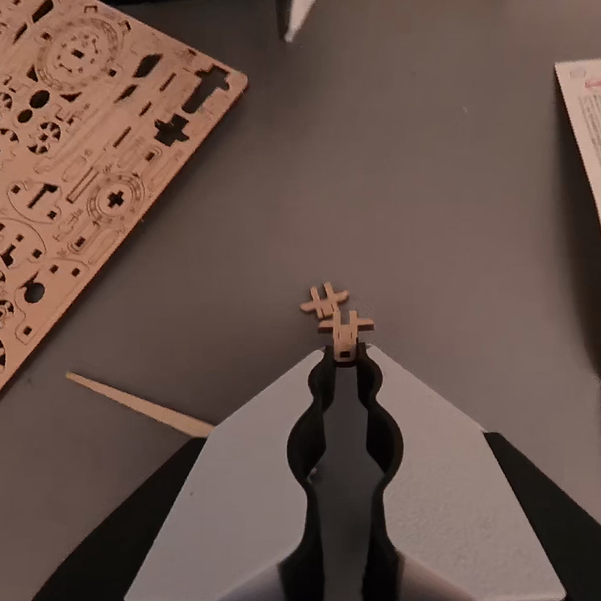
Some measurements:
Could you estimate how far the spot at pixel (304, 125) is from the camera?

22.2 cm

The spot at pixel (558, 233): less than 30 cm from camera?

yes

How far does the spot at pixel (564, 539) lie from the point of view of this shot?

6.2 cm

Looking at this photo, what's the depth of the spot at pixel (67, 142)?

22.3 cm

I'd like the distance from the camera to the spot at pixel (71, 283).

19.3 cm

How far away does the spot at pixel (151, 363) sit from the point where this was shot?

17.8 cm

